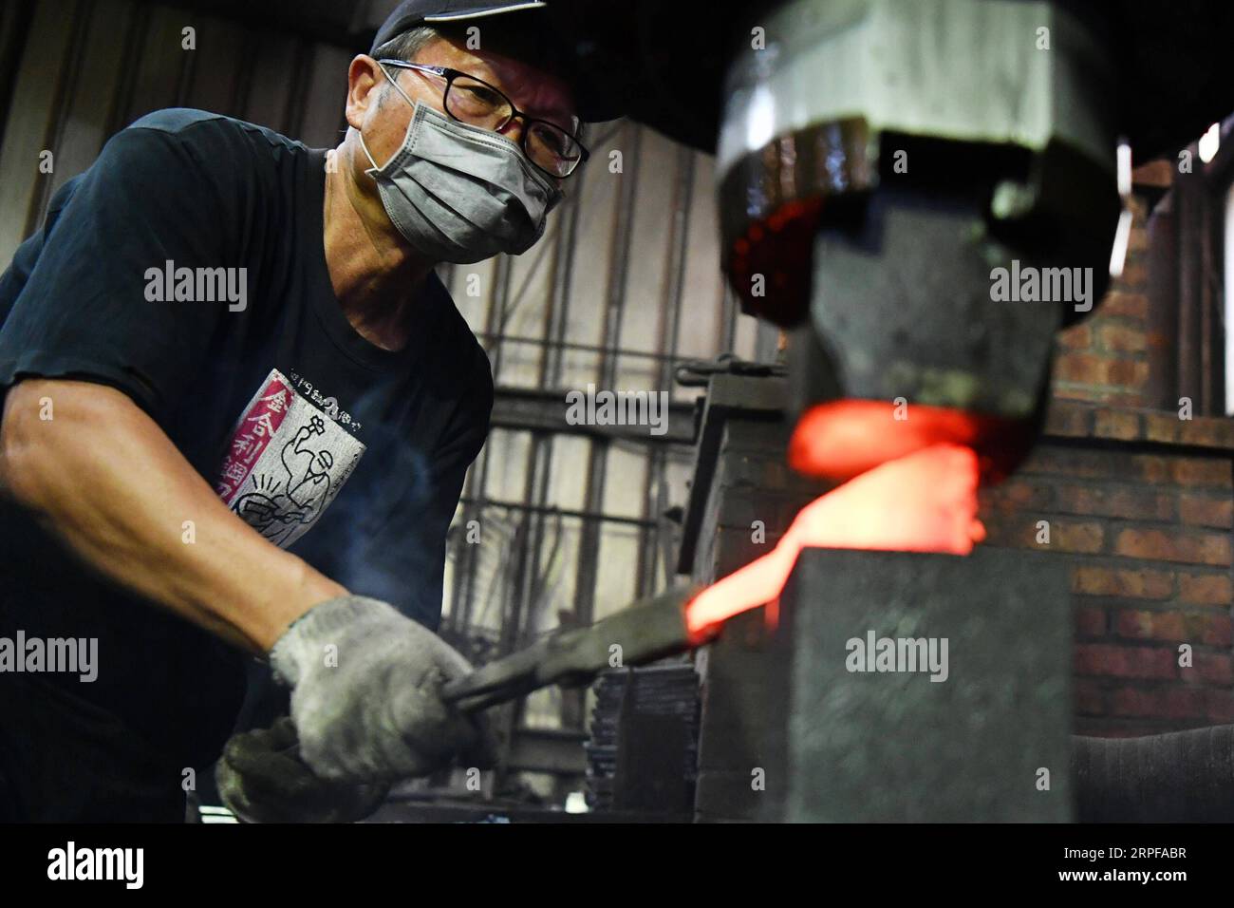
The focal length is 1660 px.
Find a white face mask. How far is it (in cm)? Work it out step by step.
Pixel: (461, 190)
Edge pixels: (361, 139), (543, 230)
Apparent size = √((543 − 361)² + (230 − 139)²) = 203 px
Actual size ≈ 13.9 cm
Depth = focal length × actual size / apparent size = 1660 × 13.9 / 203 = 113.7 cm
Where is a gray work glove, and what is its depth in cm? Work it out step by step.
Pixel: (374, 694)
Edge pixels: (288, 628), (488, 766)
Apparent size = √((488 − 288)² + (766 − 628)²) = 243 px
Actual size ≈ 13.2 cm
Depth = focal length × actual size / apparent size = 1660 × 13.2 / 243 = 90.2 cm
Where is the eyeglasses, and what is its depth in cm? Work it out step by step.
Pixel: (498, 116)
Edge pixels: (383, 60), (580, 163)
Apparent size = √((580 − 383)² + (163 − 60)²) = 222 px
Actual size ≈ 15.1 cm
Depth = focal length × actual size / apparent size = 1660 × 15.1 / 222 = 112.9 cm
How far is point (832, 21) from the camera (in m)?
0.817
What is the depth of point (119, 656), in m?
1.120
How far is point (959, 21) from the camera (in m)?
0.810
